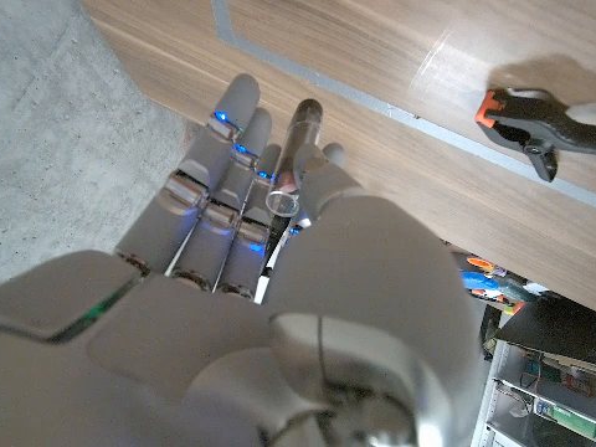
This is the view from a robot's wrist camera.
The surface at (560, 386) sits 181 centimetres from the camera.
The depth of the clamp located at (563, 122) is 22 centimetres.
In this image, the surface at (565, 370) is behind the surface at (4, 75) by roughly 148 centimetres.
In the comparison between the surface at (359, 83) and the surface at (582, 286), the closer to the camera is the surface at (359, 83).
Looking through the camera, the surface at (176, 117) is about 71 centimetres away.
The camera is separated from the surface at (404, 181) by 43 centimetres.
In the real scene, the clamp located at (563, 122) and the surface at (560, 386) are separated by 238 centimetres, point to point.
